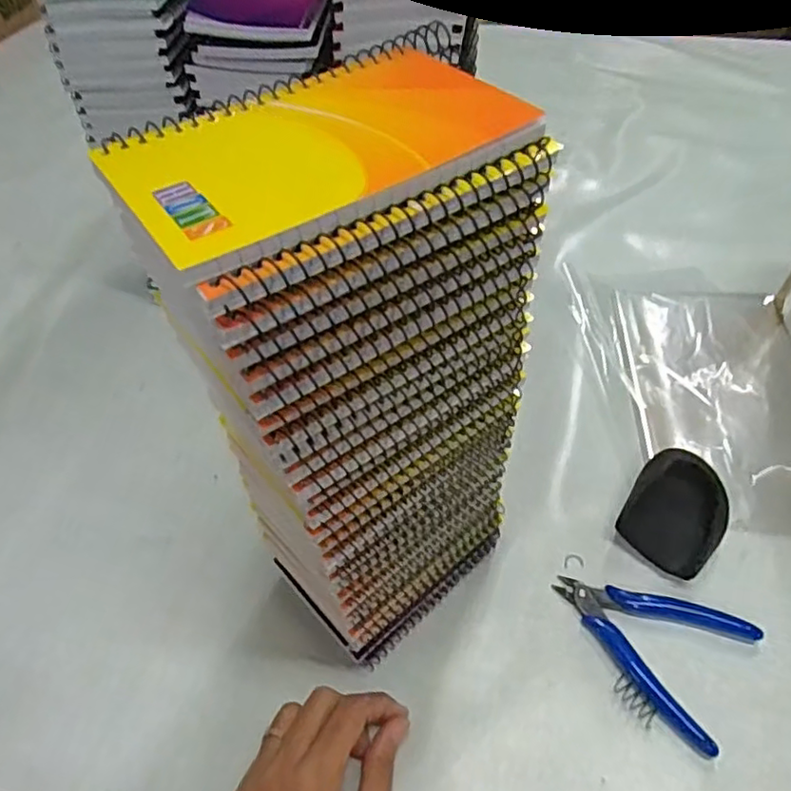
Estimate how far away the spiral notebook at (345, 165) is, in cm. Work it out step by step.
Opposite edges: (134, 248), (542, 111)
Actual span ≈ 14.4 cm
Span in pixels = √((542 − 134)² + (248 − 111)²) = 430 px
Focal length ≈ 620 px
Distance = focal length × actual span / span in pixels = 620 × 14.4 / 430 = 20.8 cm
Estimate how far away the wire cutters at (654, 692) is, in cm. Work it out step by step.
Opposite edges: (559, 576), (715, 758)
Actual span ≈ 15.2 cm
Span in pixels = √((715 − 559)² + (758 − 576)²) = 240 px
Distance = focal length × actual span / span in pixels = 620 × 15.2 / 240 = 39.3 cm
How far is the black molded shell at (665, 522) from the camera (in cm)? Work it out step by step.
Opposite edges: (709, 464), (643, 558)
Actual span ≈ 8.1 cm
Span in pixels = √((709 − 643)² + (558 − 464)²) = 115 px
Distance = focal length × actual span / span in pixels = 620 × 8.1 / 115 = 43.7 cm
